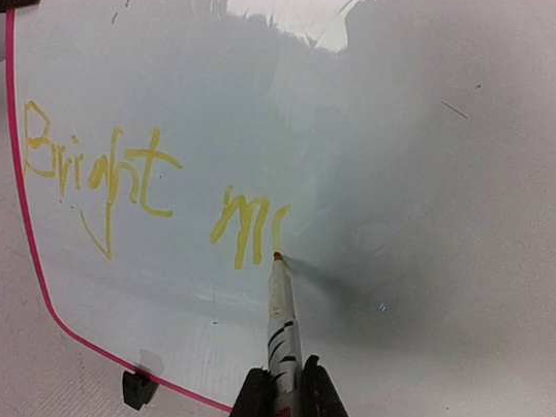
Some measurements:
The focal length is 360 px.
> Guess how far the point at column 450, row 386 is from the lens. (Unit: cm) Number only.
16.2
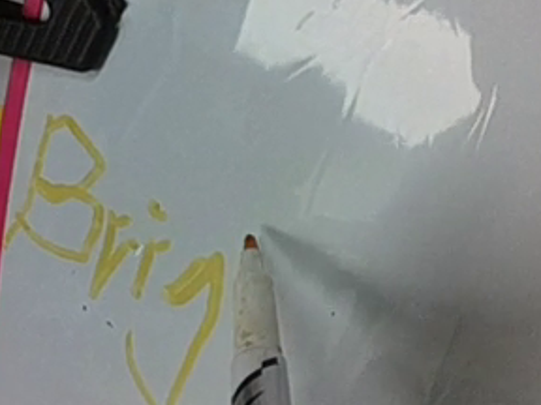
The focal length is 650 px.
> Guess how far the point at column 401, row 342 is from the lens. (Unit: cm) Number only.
14.0
